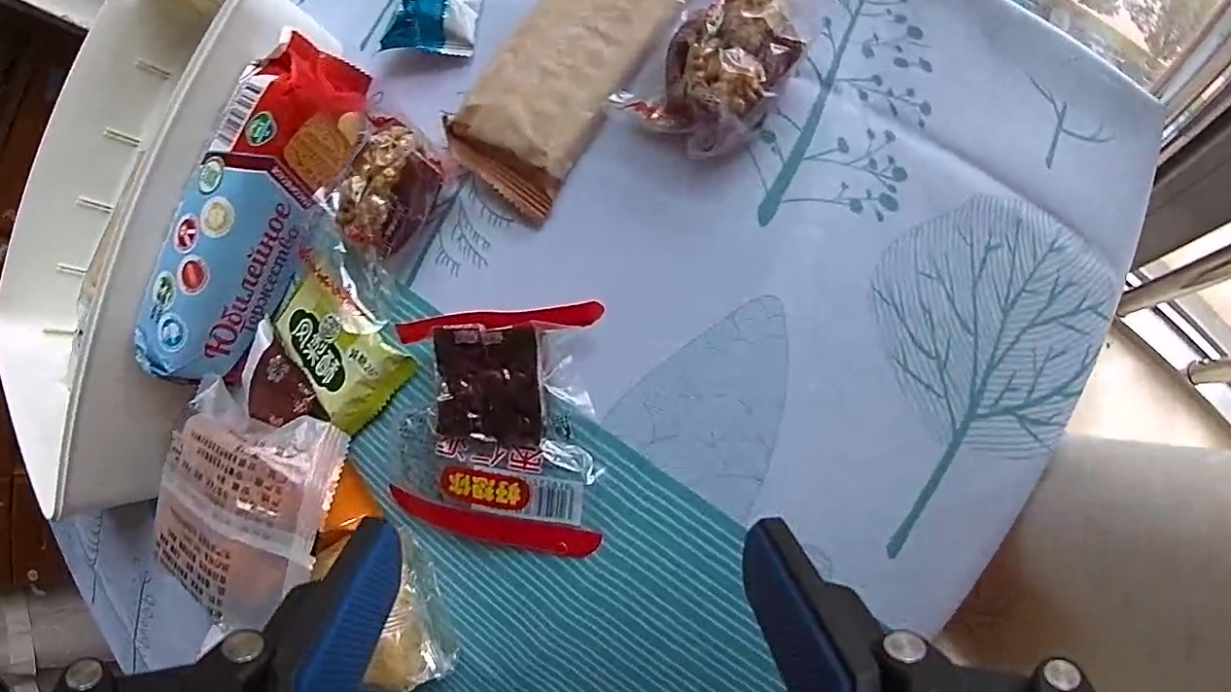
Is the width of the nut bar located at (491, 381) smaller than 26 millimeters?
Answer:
nope
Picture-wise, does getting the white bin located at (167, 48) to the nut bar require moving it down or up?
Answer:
down
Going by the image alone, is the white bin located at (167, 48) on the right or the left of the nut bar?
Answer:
left
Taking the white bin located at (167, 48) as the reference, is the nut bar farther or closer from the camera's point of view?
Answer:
closer
